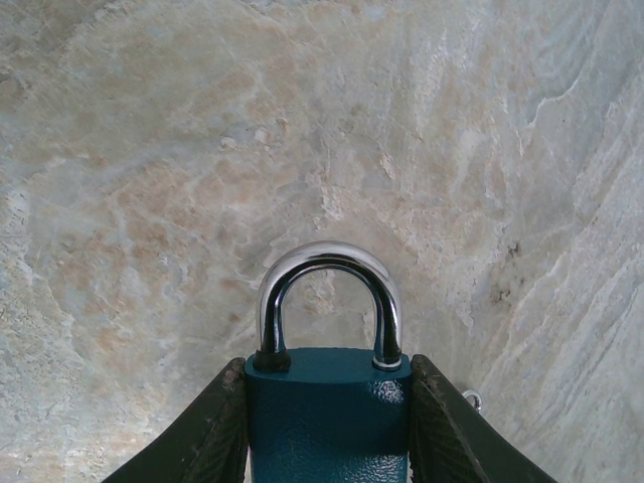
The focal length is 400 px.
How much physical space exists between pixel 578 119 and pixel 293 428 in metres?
0.313

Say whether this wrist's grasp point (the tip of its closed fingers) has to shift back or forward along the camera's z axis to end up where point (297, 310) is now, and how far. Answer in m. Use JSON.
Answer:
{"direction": "forward", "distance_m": 0.112}

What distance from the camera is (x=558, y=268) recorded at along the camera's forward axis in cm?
29.9

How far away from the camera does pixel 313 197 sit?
0.668 ft

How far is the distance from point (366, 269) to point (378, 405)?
0.029 metres

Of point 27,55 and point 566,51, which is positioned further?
point 566,51

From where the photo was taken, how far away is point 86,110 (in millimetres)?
156

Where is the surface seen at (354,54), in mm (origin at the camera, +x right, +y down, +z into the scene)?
(18, -98, 204)

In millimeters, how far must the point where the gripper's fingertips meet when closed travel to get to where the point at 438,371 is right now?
27

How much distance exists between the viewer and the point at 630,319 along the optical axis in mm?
354

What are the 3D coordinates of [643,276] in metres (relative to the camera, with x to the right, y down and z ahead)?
(0.294, 0.030, 0.355)

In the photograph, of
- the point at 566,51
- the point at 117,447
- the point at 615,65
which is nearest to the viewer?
the point at 117,447

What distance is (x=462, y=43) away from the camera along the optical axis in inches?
9.21

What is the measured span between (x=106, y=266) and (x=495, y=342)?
0.250 m

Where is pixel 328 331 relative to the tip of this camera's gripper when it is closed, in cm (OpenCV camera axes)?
(0.3, 1.6, 12.2)

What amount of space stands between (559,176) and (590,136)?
4.5 cm

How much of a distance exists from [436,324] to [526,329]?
0.090 metres

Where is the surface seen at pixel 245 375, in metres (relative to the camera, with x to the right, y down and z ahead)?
(-0.016, 0.028, 0.085)

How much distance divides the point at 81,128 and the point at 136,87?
0.091 ft

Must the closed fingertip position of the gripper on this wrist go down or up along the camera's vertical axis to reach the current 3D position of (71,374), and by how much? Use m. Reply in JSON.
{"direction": "down", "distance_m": 0.023}

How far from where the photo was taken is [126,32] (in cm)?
15.9

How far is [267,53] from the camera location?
0.606ft

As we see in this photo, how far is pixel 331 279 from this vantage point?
0.703ft

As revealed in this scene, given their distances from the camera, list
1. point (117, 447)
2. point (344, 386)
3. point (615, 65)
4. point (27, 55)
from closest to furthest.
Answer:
point (344, 386), point (27, 55), point (117, 447), point (615, 65)

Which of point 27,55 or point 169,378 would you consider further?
point 169,378

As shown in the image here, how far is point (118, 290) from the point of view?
0.555ft

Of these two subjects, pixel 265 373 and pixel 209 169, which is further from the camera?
pixel 209 169
